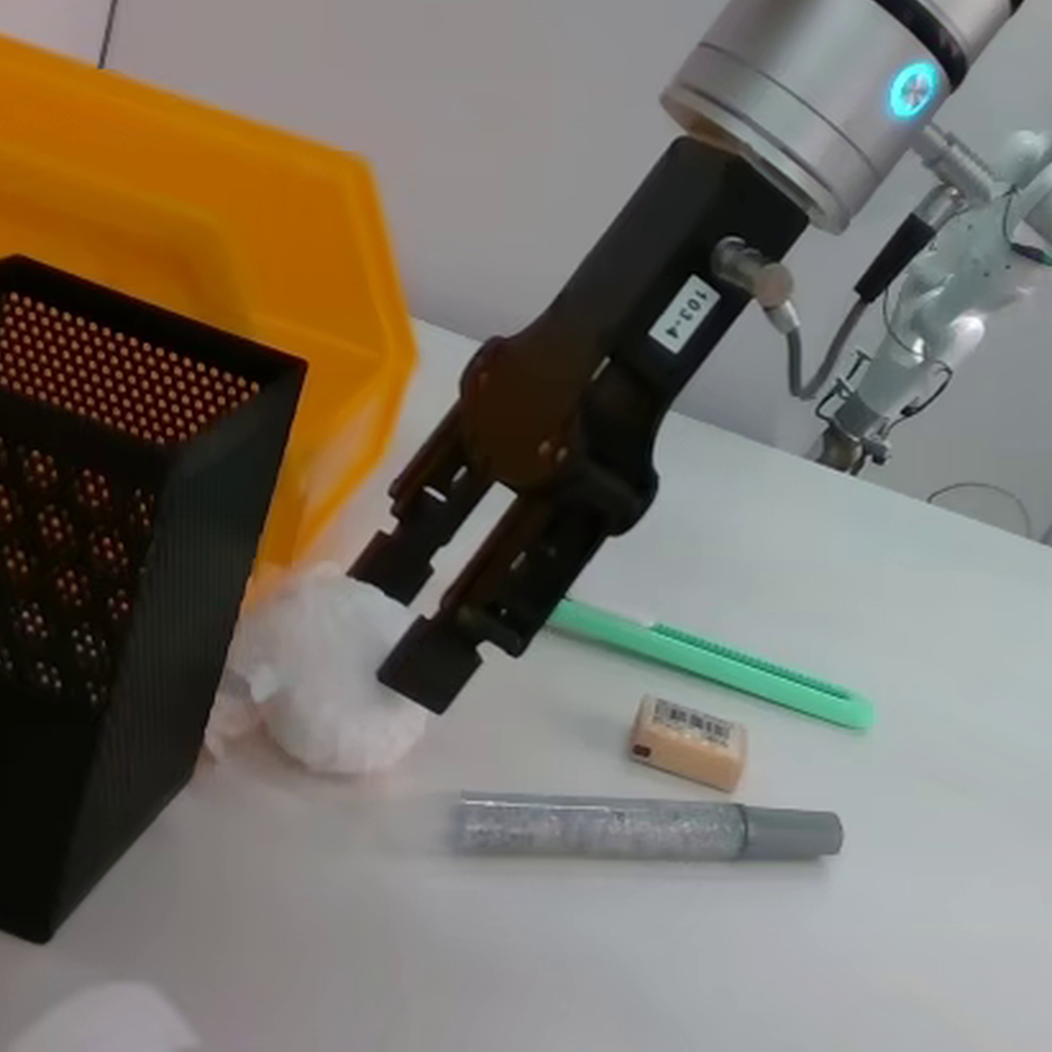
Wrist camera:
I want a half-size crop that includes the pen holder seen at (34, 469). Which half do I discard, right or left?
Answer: right
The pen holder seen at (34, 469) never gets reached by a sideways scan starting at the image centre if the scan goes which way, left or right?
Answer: right
